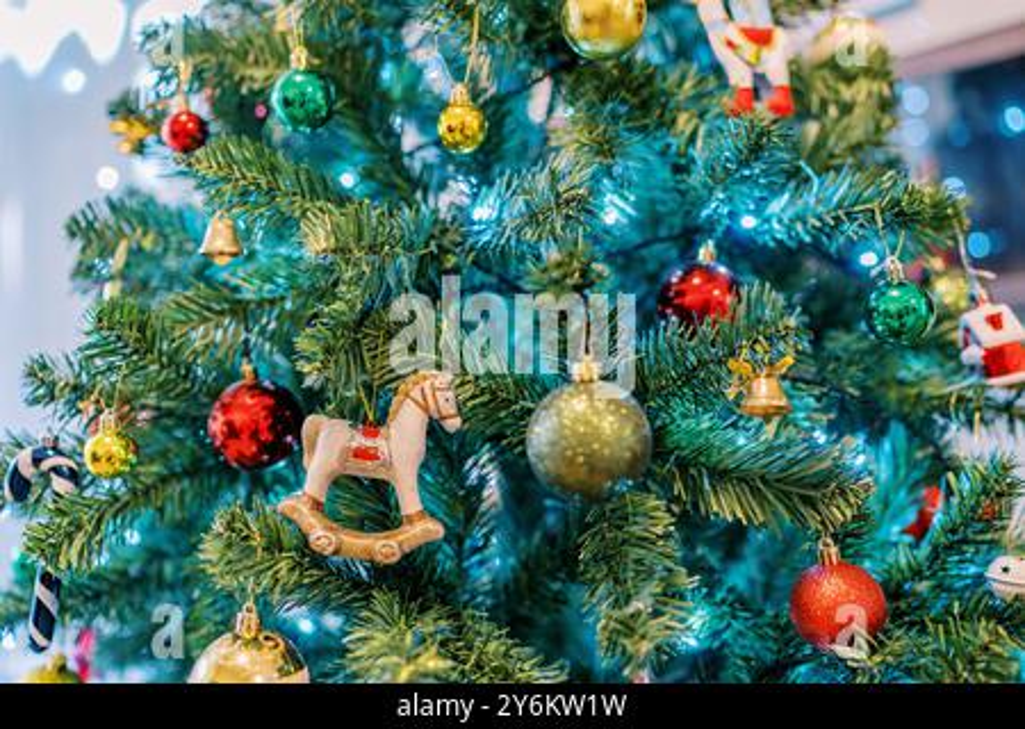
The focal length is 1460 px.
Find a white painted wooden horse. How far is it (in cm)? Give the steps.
Pixel: (374, 463)
Opposite edges: (317, 552), (443, 372)
Apparent span = sqrt((443 - 317)^2 + (552 - 372)^2) = 220 px
Actual span: about 11.1 cm
Depth = focal length * actual span / apparent span = 1460 * 11.1 / 220 = 73.7 cm
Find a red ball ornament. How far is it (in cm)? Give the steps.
Pixel: (837, 602)
Opposite edges: (807, 570), (868, 636)
Apparent span = sqrt((868 - 807)^2 + (636 - 570)^2) = 90 px
Actual span: about 4.6 cm
Depth = focal length * actual span / apparent span = 1460 * 4.6 / 90 = 74.6 cm
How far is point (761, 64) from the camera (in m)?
0.865
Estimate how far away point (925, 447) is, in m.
0.932
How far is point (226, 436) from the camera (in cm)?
80.2
